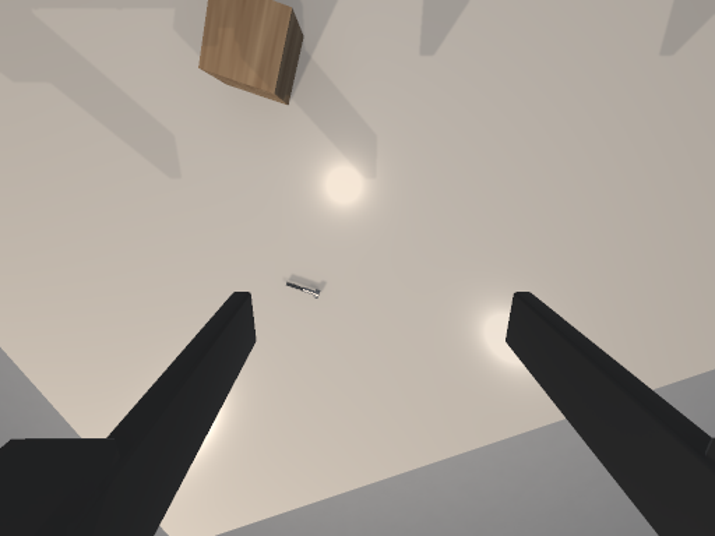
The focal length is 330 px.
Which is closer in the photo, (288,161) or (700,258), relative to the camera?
(288,161)

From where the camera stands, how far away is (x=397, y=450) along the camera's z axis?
25.4 cm

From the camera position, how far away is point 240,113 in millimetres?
179

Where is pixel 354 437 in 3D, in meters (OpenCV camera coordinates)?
(-0.003, 0.129, 0.250)

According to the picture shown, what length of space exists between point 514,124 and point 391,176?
0.239 feet

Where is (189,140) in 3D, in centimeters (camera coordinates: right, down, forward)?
(-9.4, -7.1, 18.3)

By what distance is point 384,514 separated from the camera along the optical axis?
1.404 m

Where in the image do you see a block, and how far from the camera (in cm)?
(252, 46), 14.1 cm

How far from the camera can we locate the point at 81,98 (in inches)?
6.94

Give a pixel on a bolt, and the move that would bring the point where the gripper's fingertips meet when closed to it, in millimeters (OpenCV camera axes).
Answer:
[305, 289], offset (-42, -5, 82)

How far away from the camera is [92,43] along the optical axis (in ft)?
0.553

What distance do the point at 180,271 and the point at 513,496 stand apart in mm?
1692

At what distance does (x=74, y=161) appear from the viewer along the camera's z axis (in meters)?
0.186

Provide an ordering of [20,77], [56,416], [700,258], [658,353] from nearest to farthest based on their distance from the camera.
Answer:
[20,77], [700,258], [658,353], [56,416]

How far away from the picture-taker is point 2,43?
0.552ft

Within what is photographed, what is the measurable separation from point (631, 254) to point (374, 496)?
151.1 cm

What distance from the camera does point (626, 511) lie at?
4.639 feet

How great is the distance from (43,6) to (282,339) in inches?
8.48
